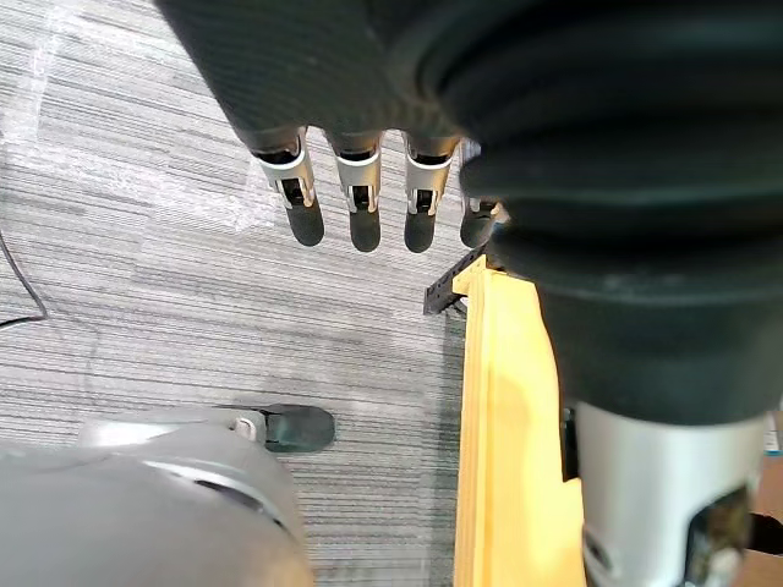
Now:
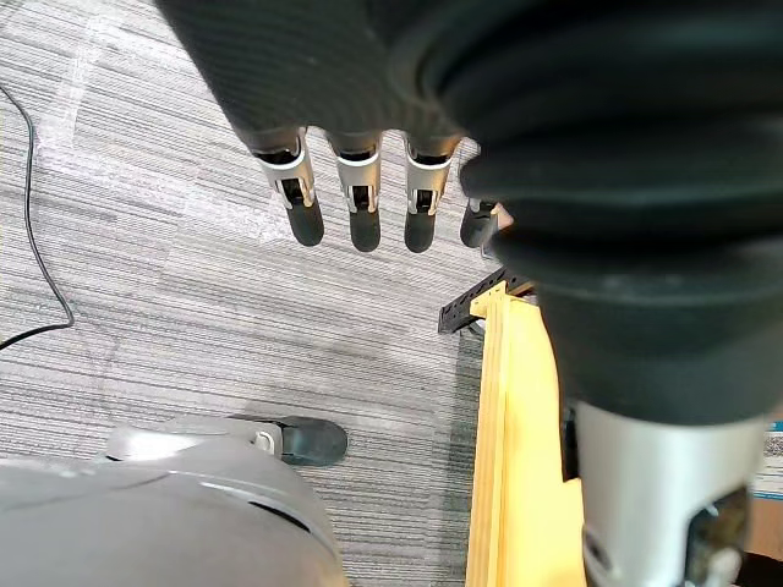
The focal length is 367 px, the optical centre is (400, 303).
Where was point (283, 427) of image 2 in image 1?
[267, 414]
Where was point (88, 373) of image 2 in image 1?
[65, 370]
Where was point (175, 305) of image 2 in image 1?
[151, 297]
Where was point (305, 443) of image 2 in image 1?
[291, 429]
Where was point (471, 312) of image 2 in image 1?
[454, 290]
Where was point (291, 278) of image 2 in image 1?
[270, 265]
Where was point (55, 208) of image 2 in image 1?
[22, 204]
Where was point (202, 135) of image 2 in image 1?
[170, 122]
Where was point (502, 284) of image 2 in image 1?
[482, 258]
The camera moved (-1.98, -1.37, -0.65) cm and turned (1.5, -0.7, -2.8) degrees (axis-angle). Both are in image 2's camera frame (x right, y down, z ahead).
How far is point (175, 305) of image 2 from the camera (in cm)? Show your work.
In image 1: (151, 297)
Lens distortion: small
Corrected for the turn = (151, 297) rotated by (-1.5, 0.7, 2.8) degrees = (158, 295)
Parallax in x = 158 - 175 = -17 px
Pixels from centre = 158 - 400 = -242 px
Depth = (focal length * move right - pixels from centre * move ahead) / parallax = (367 * (-1.98) - (-242) * (-0.65)) / (-17) = (-726.66 - 157.3) / (-17) = -883.96 / (-17) = 52.0 cm
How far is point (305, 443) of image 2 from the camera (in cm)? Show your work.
In image 1: (291, 429)
Lens distortion: small
Corrected for the turn = (291, 429) rotated by (-1.5, 0.7, 2.8) degrees = (289, 434)
Parallax in x = 289 - 305 = -16 px
Pixels from centre = 289 - 400 = -111 px
Depth = (focal length * move right - pixels from centre * move ahead) / parallax = (367 * (-1.98) - (-111) * (-0.65)) / (-16) = (-726.66 - 72.15) / (-16) = -798.81 / (-16) = 49.9 cm
